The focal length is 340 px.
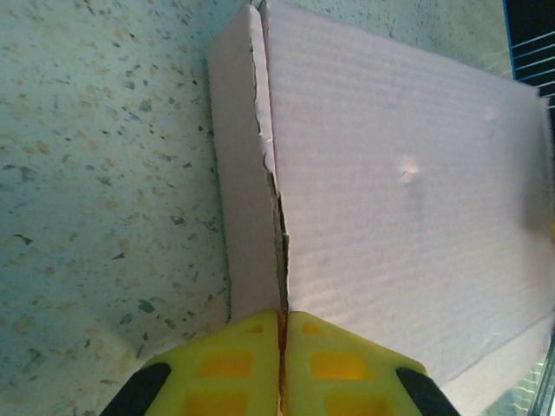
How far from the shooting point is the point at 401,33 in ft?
0.762

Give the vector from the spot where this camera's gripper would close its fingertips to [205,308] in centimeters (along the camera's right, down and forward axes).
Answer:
(-2.4, -0.2, 1.4)

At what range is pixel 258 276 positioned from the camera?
0.098m

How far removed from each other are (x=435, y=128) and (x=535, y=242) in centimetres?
13.3

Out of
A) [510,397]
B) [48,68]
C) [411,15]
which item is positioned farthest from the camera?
[510,397]

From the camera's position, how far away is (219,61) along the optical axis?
0.105m

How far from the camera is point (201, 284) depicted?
0.107m

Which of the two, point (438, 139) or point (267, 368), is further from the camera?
point (438, 139)

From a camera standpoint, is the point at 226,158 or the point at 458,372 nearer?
the point at 226,158

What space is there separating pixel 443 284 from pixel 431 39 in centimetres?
22.0

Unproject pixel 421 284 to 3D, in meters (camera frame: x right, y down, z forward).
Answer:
(0.057, 0.031, 0.133)

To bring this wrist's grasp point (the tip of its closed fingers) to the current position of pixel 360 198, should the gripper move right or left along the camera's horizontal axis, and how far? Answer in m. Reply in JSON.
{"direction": "right", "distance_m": 0.027}

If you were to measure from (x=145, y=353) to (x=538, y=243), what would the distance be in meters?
0.241

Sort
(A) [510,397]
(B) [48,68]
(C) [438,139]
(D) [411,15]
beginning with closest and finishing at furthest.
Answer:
1. (B) [48,68]
2. (C) [438,139]
3. (D) [411,15]
4. (A) [510,397]

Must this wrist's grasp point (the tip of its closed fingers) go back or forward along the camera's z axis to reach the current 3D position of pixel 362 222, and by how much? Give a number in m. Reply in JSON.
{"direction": "forward", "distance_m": 0.020}

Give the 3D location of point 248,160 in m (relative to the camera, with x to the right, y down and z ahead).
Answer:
(-0.008, -0.013, 0.097)

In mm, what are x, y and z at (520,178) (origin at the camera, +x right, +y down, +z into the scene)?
(146, -17, 201)

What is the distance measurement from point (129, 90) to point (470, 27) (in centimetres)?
39.2

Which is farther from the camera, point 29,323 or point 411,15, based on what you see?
point 411,15

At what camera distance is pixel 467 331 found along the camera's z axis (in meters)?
0.156

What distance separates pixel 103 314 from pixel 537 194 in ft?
0.837

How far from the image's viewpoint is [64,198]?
0.273 ft

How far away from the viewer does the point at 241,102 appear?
0.097 meters

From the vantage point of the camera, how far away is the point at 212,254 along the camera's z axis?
11.1 centimetres

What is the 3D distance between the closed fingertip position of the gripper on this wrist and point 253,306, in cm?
1.3

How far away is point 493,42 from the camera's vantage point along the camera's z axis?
0.427 m
